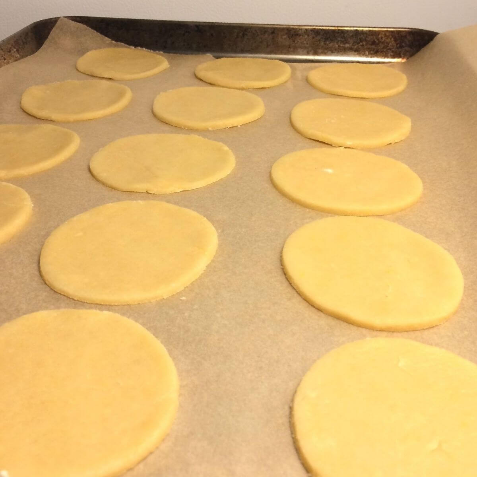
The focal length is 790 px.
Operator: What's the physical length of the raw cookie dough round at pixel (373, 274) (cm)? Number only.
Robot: 7.3
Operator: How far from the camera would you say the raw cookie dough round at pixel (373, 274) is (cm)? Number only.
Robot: 31.2
